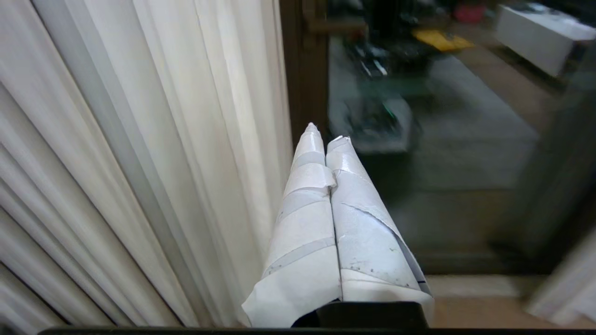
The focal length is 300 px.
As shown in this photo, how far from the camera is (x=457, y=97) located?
79.6 centimetres

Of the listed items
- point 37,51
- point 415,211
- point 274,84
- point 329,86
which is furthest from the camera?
point 415,211

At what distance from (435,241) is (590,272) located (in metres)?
0.448

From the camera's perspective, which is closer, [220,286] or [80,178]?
[80,178]

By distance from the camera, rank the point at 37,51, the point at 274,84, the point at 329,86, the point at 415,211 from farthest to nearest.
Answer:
1. the point at 415,211
2. the point at 329,86
3. the point at 274,84
4. the point at 37,51

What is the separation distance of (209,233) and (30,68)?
47.3 centimetres

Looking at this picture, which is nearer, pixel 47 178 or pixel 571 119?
pixel 47 178

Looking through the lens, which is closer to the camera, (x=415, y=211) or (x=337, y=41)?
(x=337, y=41)

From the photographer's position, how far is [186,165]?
0.621 meters

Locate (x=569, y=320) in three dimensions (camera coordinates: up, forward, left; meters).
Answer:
(-0.523, 1.059, -0.965)

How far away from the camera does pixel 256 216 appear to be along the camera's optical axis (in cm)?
76.0

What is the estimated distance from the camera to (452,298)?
115.8 centimetres

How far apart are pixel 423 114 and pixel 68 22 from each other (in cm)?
79.4

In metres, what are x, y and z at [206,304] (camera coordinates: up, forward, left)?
(-0.459, 1.053, 0.322)

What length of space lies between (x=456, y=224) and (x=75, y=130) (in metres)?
1.193

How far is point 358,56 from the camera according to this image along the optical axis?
731 millimetres

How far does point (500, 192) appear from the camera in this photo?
1.013 m

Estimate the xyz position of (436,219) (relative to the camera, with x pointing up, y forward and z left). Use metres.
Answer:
(-0.171, 1.114, -0.512)

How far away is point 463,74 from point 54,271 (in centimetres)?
114.8

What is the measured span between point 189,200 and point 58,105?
0.299m

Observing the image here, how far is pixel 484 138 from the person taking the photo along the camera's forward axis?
0.878m

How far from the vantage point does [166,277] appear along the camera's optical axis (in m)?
0.872

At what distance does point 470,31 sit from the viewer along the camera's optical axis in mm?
688
